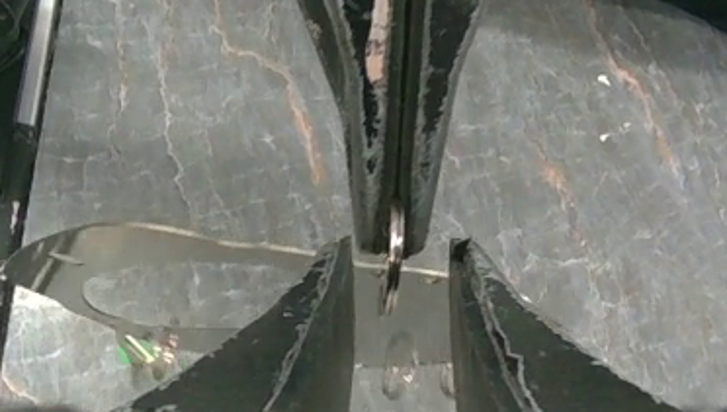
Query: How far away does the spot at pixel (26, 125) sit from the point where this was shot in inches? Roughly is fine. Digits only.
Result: 19
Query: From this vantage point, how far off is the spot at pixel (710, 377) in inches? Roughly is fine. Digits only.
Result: 22
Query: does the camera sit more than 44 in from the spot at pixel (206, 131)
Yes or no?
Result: no
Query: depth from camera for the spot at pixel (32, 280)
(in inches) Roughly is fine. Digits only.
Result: 19
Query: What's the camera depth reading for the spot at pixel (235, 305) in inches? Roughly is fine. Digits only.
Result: 20
